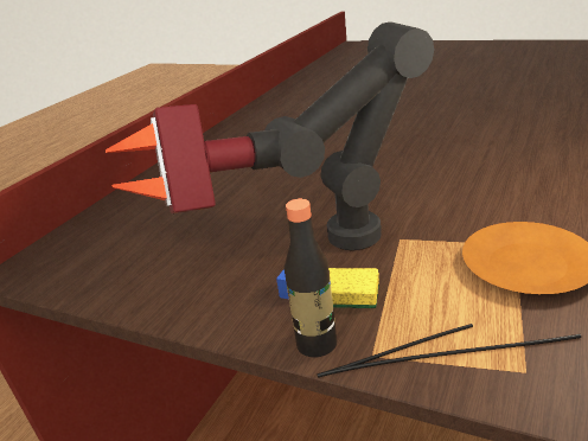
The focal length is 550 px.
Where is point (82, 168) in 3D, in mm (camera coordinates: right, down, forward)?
(-477, -116, 1268)

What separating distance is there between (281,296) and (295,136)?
26.1 centimetres

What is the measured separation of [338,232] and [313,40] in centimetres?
143.0

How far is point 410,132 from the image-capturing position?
1461mm

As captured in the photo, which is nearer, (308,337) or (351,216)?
(308,337)

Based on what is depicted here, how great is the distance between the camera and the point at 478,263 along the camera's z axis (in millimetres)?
893

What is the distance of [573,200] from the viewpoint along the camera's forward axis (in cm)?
105.3

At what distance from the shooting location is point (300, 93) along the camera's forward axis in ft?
6.18

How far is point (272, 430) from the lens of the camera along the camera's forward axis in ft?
5.74

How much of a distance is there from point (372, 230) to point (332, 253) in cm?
8.4

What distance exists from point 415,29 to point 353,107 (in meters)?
0.15

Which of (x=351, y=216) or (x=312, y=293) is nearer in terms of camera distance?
(x=312, y=293)

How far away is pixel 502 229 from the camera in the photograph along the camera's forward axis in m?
0.96

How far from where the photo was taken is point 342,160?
0.96m

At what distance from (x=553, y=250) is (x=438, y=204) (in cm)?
25.8

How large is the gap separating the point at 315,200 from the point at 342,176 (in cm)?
25.6

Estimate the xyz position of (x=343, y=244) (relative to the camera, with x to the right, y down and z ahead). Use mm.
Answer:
(90, 44, 995)

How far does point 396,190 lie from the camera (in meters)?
1.18

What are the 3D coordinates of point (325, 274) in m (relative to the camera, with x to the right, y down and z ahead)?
(0.042, 0.071, 0.717)

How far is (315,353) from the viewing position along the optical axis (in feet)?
2.52
